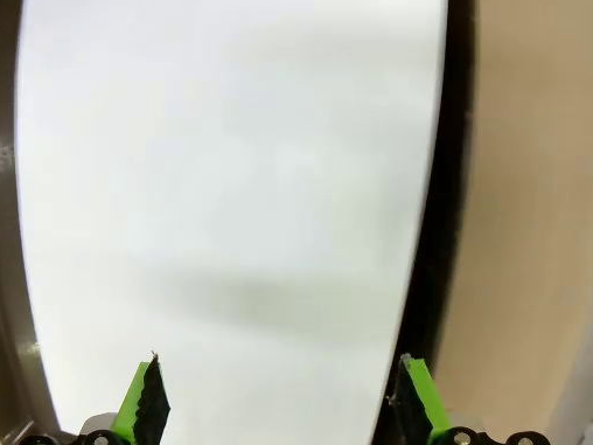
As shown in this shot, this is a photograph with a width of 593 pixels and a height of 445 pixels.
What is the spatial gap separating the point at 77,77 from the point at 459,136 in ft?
0.608

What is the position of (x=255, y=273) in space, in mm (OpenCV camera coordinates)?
(-20, 25, 202)

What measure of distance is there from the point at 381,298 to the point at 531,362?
102 millimetres

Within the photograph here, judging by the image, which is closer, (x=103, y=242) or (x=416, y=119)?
(x=416, y=119)

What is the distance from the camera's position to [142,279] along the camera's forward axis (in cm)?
20.8

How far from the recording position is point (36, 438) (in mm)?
80

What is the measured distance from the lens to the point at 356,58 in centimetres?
17.5

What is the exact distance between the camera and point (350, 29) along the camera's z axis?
172 millimetres

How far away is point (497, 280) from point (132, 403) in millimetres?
179

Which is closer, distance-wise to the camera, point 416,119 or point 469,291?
point 416,119

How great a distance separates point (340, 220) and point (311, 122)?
1.82 inches

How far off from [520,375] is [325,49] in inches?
7.92

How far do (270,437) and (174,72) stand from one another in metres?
0.206

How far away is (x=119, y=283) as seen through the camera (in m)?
0.209

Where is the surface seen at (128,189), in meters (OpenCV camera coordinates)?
(-0.082, -0.017, 0.196)

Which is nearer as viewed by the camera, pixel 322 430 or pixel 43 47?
pixel 43 47

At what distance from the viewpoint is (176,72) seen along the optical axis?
0.182 m

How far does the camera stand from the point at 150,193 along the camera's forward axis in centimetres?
19.6

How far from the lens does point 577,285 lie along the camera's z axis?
196mm

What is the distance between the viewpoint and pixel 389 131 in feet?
0.594

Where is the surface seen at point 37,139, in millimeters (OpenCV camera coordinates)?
(-137, -46, 193)
